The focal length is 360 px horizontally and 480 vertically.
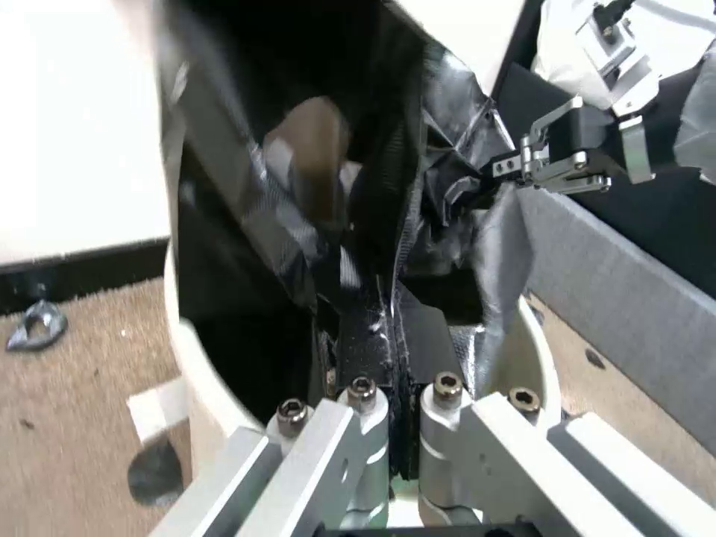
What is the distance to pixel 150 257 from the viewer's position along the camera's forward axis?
0.525 metres

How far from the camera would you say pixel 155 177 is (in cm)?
49.2

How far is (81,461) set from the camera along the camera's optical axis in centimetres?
36.3

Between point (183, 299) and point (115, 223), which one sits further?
point (115, 223)

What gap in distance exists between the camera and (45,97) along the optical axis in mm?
380

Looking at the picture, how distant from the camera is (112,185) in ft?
1.514

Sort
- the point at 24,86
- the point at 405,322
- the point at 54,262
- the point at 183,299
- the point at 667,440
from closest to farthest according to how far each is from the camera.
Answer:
the point at 405,322 < the point at 183,299 < the point at 24,86 < the point at 54,262 < the point at 667,440

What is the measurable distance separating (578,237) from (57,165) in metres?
0.973

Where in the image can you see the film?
[448, 194]

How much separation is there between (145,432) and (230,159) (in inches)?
15.48

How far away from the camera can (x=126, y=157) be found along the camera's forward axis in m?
0.460

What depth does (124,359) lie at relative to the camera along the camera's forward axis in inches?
17.71

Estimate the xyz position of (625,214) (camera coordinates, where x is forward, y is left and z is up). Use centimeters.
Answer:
(80.7, -59.9, 9.6)

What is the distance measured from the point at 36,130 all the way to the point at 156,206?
0.478 feet

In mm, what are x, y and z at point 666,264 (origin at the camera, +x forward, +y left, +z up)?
(763, -654, 12)

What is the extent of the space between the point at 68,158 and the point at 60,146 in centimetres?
1.3

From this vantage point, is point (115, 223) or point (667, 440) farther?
point (667, 440)

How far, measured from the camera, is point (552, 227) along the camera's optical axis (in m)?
0.893
